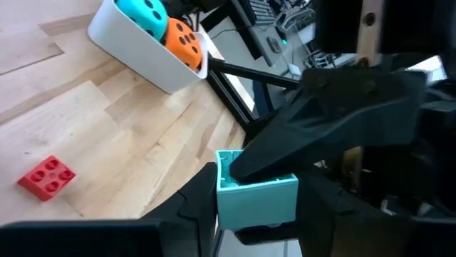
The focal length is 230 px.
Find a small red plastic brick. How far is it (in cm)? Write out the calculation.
Position in the image: (51, 175)
Edge pixels: (36, 167), (58, 190)
Apparent size = √((58 - 36)² + (190 - 167)²) = 32 px
True size ≈ 3.0 cm
Distance from the camera = focal length × true size / apparent size = 230 × 3.0 / 32 = 21.6 cm
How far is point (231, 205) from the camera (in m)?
0.086
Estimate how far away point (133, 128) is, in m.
0.356
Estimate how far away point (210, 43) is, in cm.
68.4
